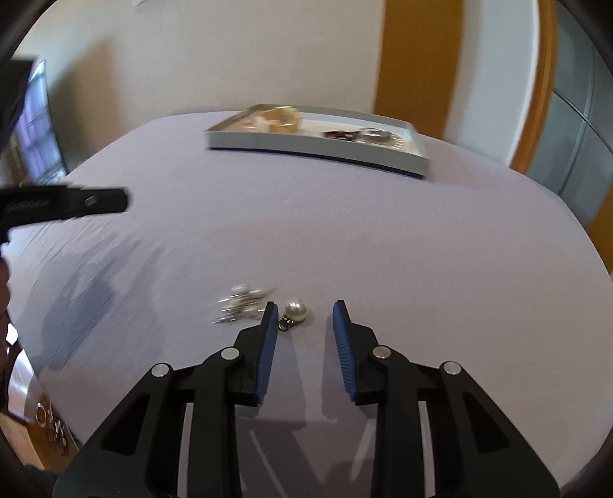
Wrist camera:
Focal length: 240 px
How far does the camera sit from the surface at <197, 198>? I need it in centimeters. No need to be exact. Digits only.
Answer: 21
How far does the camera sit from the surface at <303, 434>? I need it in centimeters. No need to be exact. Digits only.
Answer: 8
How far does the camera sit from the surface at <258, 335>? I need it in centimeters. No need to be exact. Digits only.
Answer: 9
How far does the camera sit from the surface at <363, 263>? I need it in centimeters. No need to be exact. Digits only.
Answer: 16
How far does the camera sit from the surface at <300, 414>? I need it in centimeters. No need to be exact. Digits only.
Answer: 9
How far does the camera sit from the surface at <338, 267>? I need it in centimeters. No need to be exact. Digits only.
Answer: 16
